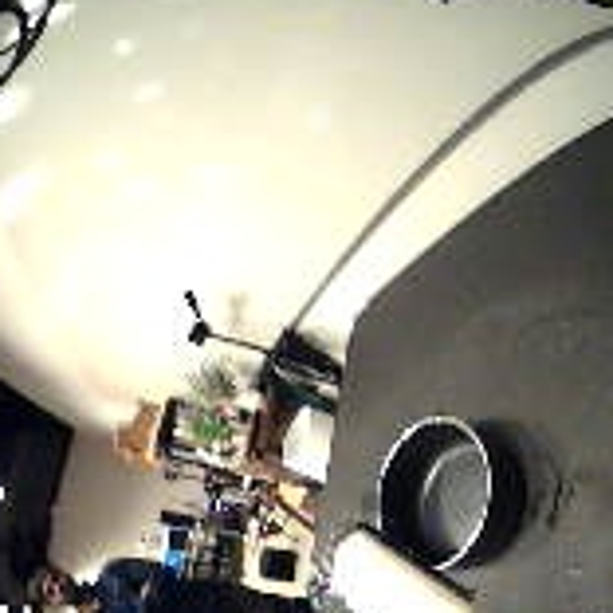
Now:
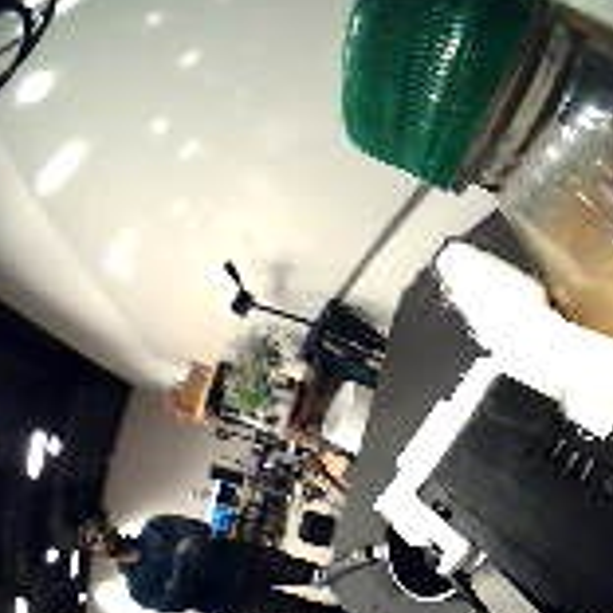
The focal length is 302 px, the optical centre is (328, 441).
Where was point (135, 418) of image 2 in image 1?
[78, 465]
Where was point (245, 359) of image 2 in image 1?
[197, 393]
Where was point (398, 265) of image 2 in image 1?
[353, 291]
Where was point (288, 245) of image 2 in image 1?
[244, 278]
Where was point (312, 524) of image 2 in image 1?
[272, 560]
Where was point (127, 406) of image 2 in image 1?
[70, 453]
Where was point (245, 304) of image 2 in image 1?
[201, 335]
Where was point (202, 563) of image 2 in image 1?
[167, 606]
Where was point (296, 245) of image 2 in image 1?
[251, 277]
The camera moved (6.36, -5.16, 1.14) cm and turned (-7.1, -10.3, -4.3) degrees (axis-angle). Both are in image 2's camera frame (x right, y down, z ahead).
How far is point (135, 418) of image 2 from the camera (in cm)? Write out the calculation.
In image 1: (78, 465)
Lens distortion: too large to triangulate
Depth by eye ~ 553.2 cm
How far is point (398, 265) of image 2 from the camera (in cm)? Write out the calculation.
In image 1: (353, 291)
Lens distortion: too large to triangulate
Depth by eye ~ 81.3 cm
